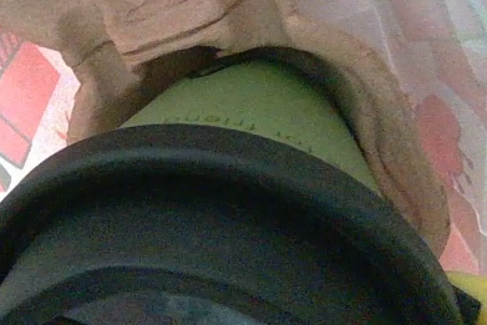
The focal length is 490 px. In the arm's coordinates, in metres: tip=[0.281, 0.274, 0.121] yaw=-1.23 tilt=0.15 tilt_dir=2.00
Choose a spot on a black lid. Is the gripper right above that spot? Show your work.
Black lid: at (203, 269)
Where the gripper would land: (181, 296)
Gap right in the image: about 0.006 m
Gap up in the image: about 0.025 m
Image right, in the arm's axes = (cos(yaw), sin(yaw)) = (cos(-1.23), sin(-1.23)) = (0.334, -0.942)
Image up, in the arm's axes = (-sin(yaw), cos(yaw)) = (0.942, 0.334)
Move = gap right * image right + gap up * image up = 0.006 * (0.334, -0.942) + 0.025 * (0.942, 0.334) = (0.026, 0.003) m
Goal = tip + move = (0.281, 0.274) + (0.026, 0.003) = (0.307, 0.277) m
Length of the move = sqrt(0.026^2 + 0.003^2) = 0.026 m
Lined up (within 0.02 m)? 0.026 >= 0.02, so no
